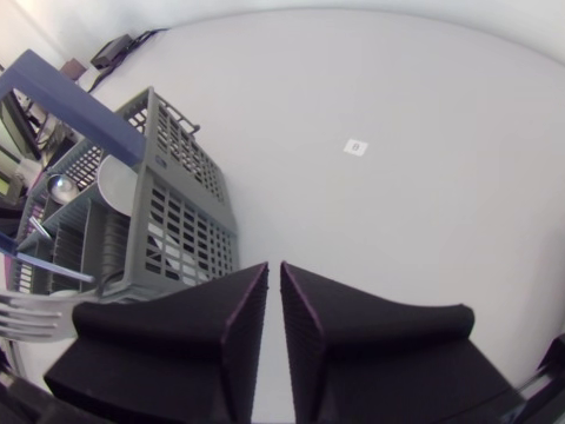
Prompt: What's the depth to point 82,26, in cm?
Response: 80.8 cm.

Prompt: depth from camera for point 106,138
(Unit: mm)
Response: Close to 104 mm.

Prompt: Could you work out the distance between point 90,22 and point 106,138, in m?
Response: It comes to 1.312 m.

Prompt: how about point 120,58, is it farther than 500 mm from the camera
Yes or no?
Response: Yes.

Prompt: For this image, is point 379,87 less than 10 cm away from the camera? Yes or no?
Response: No.

